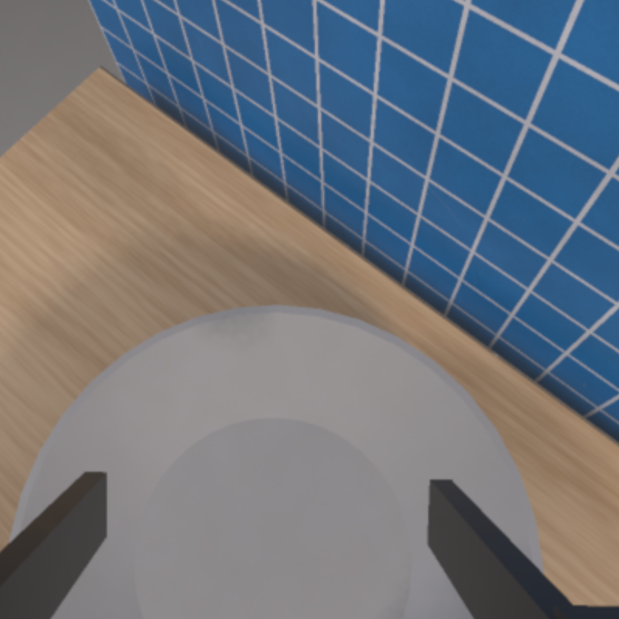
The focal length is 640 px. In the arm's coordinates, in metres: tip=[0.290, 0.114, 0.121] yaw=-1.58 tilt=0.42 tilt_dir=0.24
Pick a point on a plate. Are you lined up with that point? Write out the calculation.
Plate: pixel (272, 526)
Where the gripper would land: (287, 523)
Error right in the image ≈ -0.005 m
Error up in the image ≈ -0.001 m
Image right, in the arm's axes = (cos(yaw), sin(yaw)) = (cos(-1.58), sin(-1.58)) = (-0.009, -1.000)
Image up, in the arm's axes = (-sin(yaw), cos(yaw)) = (1.000, -0.009)
Move = error right × image right + error up × image up = -0.005 × (-0.009, -1.000) + (-0.001) × (1.000, -0.009) = (-0.001, 0.005) m
Goal = tip + move = (0.290, 0.114) + (-0.001, 0.005) = (0.289, 0.119) m
Distance to move = √((-0.001)² + 0.005²) = 0.005 m
Lined up (within 0.02 m)? 0.005 < 0.02, so yes
